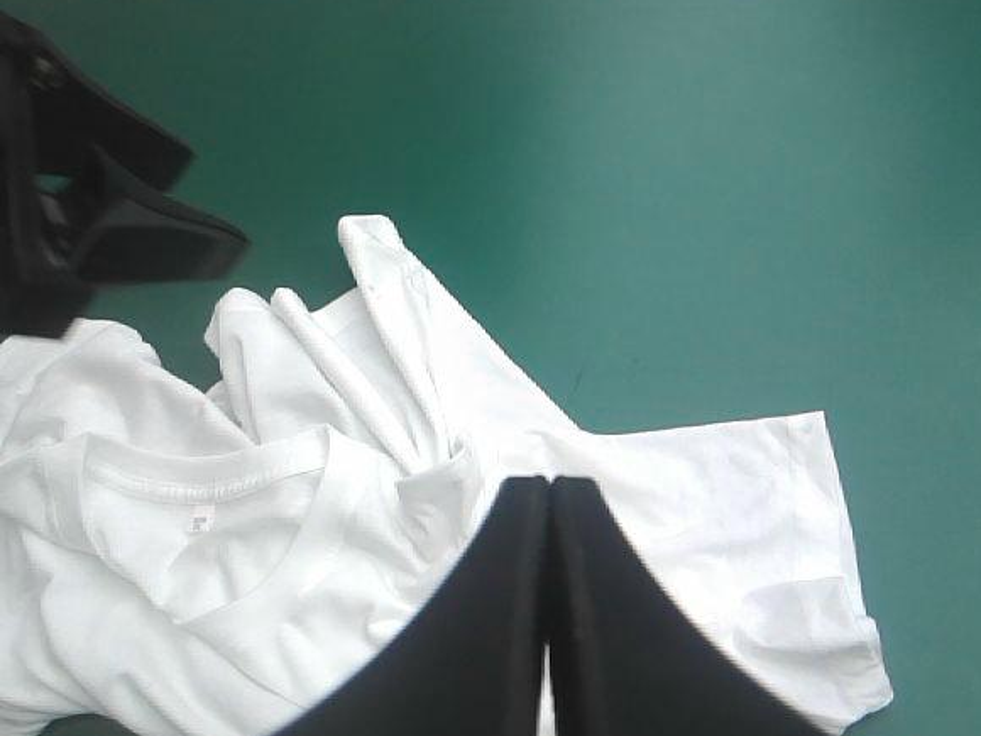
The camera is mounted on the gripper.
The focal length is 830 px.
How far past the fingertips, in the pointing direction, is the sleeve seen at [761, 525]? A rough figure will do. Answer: 28 cm
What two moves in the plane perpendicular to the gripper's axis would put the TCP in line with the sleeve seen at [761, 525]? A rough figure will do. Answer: right by 12 cm, down by 19 cm
